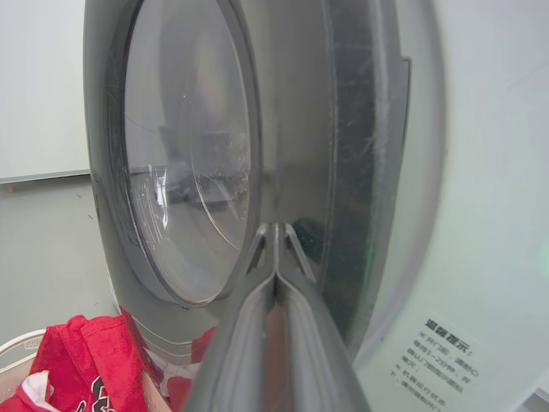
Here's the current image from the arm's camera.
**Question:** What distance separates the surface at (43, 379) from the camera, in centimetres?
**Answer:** About 35.4 centimetres.

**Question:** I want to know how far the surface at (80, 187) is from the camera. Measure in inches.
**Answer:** About 43.7 inches.

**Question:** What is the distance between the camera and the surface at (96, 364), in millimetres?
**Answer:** About 358 millimetres.

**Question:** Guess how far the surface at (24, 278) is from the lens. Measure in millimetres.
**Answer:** About 639 millimetres.

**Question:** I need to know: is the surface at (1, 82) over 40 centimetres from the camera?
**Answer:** Yes.

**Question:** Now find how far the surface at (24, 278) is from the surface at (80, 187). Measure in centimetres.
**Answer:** About 56.2 centimetres.

